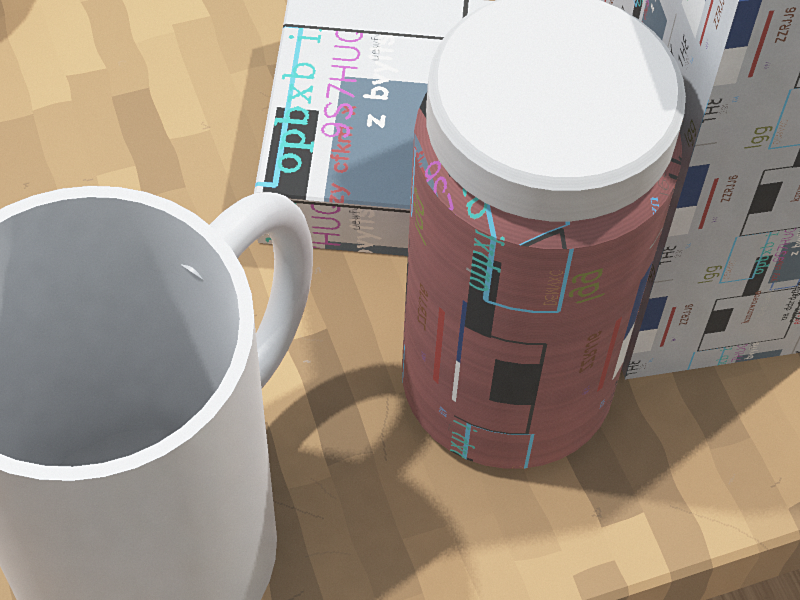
1. Checking: how far is the jar seen at <534, 223> from my camera right now in m? Use a full sentence.
The jar seen at <534, 223> has a depth from the camera of 0.335 m.
2. Checking: how far is the mug seen at <129, 375> from my camera right now in m? Use a full sentence.
The mug seen at <129, 375> has a depth from the camera of 0.406 m.
3. Checking: how far is the point at <427, 16> from my camera right now in m? Use a full sentence.
The point at <427, 16> has a depth from the camera of 0.488 m.
